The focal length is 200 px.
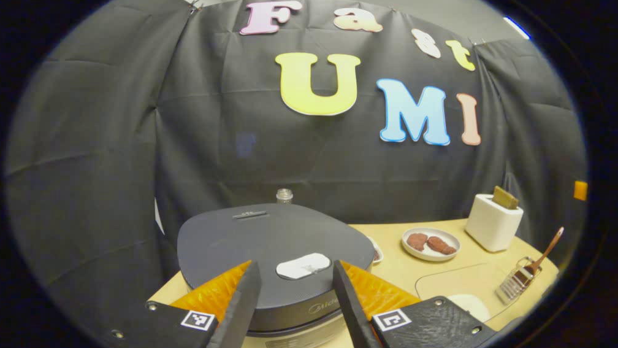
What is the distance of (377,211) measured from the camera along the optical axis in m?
0.739

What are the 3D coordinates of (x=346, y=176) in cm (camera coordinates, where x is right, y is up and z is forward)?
(13.7, -1.0, 71.4)

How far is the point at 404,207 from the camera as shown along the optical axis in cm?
74.2

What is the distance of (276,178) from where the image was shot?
0.704 meters

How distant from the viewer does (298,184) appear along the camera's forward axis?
710 mm

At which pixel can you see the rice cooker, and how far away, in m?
(274,261), 0.182 m

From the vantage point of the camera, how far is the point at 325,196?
722mm

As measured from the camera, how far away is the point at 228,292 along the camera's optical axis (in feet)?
0.327

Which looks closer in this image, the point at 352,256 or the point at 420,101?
the point at 352,256

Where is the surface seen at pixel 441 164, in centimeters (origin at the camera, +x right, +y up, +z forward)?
(58.5, 4.7, 72.3)

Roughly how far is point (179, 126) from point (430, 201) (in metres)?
1.124

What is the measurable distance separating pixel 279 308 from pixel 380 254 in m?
0.413

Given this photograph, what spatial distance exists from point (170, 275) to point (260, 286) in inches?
37.31

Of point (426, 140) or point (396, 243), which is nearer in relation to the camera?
point (396, 243)

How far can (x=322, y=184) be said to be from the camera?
71.5 centimetres

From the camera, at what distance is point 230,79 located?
0.644 meters

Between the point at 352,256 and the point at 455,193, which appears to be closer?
the point at 352,256

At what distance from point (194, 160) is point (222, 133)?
17.3 centimetres
